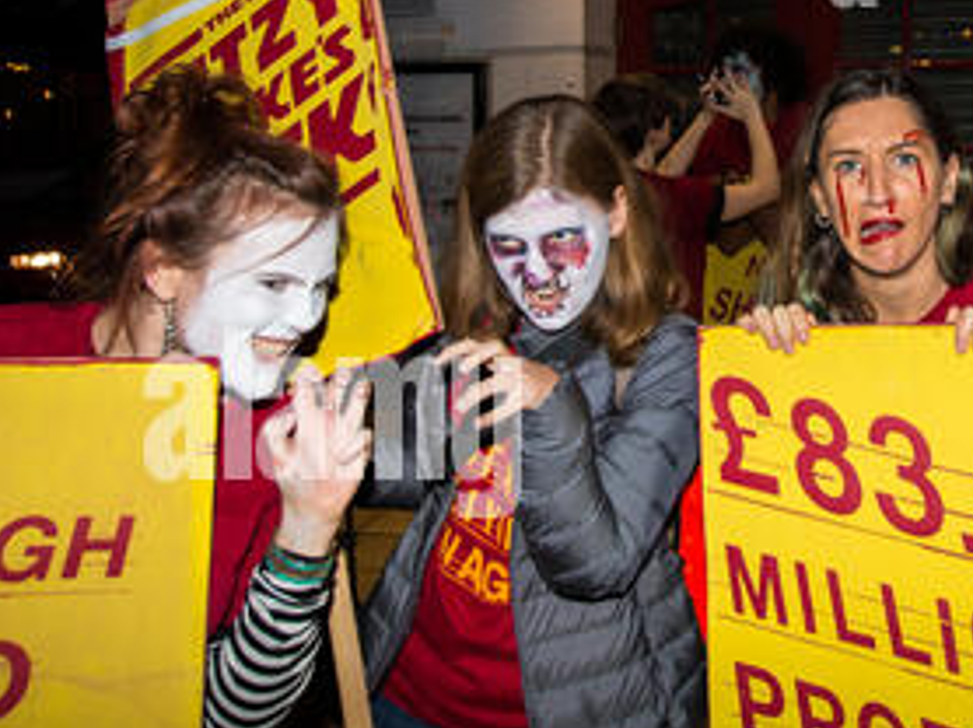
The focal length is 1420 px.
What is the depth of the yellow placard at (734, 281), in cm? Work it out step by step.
Endpoints: (716, 243), (716, 325)
Physical span ≈ 26.1 cm
Span in the image = 325 - 243 = 82 px
Distance from the camera = focal length · physical span / span in the image = 1420 · 26.1 / 82 = 452.0 cm
